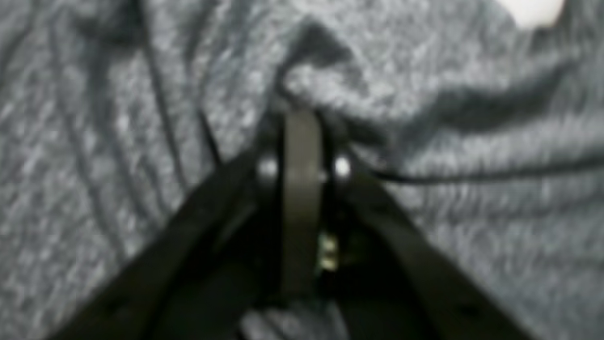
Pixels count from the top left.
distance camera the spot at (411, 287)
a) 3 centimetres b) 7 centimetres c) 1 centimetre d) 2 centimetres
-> b) 7 centimetres
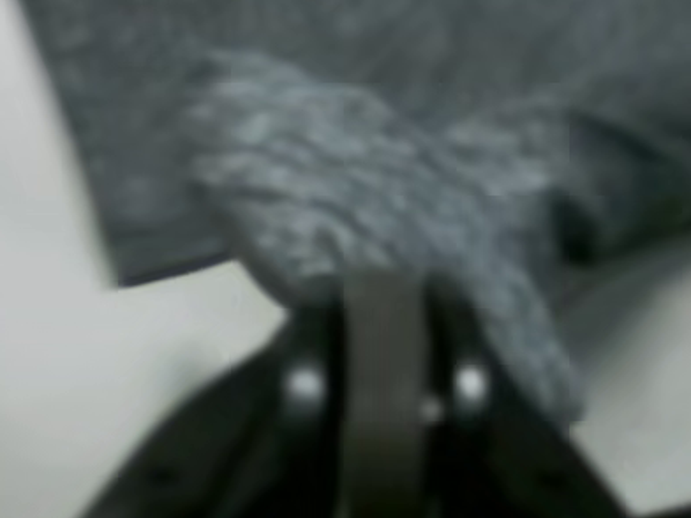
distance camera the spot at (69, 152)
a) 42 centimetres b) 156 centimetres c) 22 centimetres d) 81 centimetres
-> c) 22 centimetres
